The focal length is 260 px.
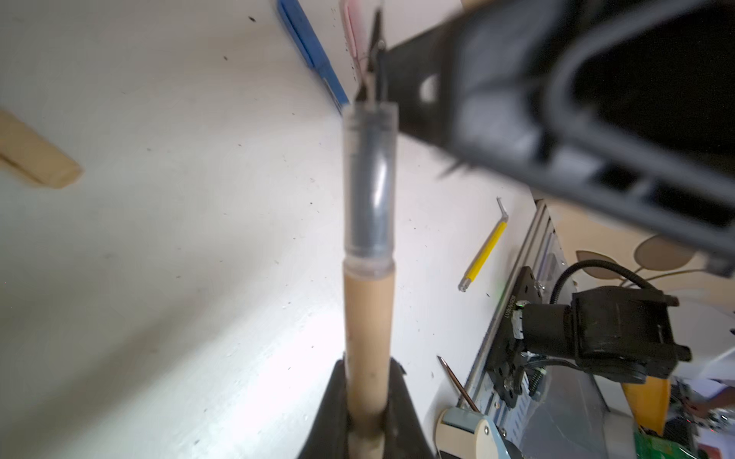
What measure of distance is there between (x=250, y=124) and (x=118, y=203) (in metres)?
0.08

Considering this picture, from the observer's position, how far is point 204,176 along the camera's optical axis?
151 millimetres

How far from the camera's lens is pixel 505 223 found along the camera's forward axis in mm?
395

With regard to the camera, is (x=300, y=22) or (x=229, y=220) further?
(x=300, y=22)

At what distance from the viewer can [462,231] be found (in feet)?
1.06

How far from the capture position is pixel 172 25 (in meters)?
0.15

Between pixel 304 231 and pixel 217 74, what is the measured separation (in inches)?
4.31

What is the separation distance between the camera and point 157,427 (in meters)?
0.12

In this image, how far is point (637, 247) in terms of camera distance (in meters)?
0.51

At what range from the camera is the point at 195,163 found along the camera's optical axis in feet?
0.49

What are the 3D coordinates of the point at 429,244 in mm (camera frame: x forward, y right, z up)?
(278, 68, -16)

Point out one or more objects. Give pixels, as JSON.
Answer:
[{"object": "tan cap", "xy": [35, 159]}, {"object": "tan pen", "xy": [368, 318]}]

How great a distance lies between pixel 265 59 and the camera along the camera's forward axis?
7.41 inches

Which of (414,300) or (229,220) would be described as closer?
(229,220)

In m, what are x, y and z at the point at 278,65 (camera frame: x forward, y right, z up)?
(0.194, -0.067, 0.116)

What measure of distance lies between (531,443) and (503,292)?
0.19m

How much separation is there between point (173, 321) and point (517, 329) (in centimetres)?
37.5

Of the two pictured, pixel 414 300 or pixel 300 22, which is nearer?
pixel 300 22
